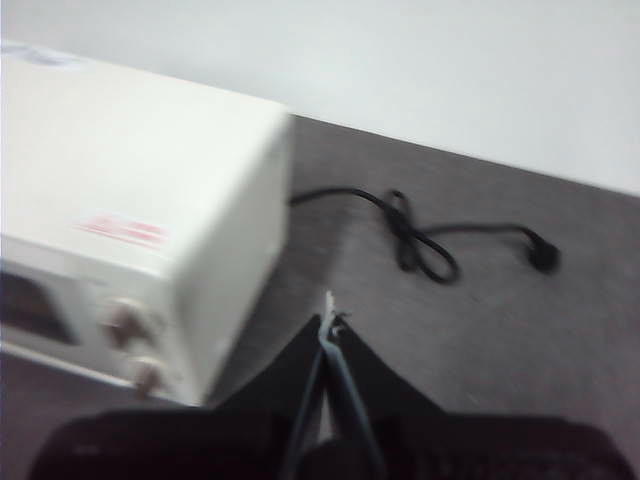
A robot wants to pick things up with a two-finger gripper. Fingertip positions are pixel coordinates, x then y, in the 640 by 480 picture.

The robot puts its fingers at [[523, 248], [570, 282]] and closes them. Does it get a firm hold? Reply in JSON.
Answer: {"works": false, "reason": "finger_hits_object"}

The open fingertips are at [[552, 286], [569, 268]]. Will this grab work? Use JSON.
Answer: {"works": false, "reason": "misses"}

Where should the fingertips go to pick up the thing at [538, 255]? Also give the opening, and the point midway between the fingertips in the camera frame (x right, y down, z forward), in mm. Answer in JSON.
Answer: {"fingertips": [[504, 237], [562, 272]], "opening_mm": 77, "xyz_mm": [253, 20, 558]}

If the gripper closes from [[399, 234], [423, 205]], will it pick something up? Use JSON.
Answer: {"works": false, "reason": "finger_hits_object"}

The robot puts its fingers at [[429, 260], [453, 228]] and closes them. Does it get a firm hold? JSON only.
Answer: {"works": false, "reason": "off_balance"}

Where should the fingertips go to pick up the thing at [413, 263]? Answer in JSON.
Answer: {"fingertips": [[378, 237], [422, 216]]}

